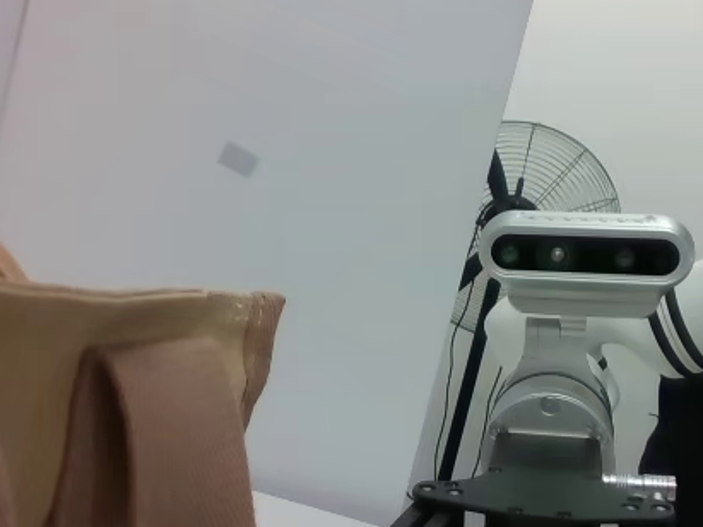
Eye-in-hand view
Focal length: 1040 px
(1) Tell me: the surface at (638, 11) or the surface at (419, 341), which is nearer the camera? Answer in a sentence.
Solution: In the depth comparison of the surface at (638, 11) and the surface at (419, 341), the closer one is the surface at (419, 341).
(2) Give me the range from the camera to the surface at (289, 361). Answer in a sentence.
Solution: The surface at (289, 361) is at a depth of 0.883 metres.
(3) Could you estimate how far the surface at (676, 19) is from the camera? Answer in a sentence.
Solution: From the lens, the surface at (676, 19) is about 2.286 metres away.
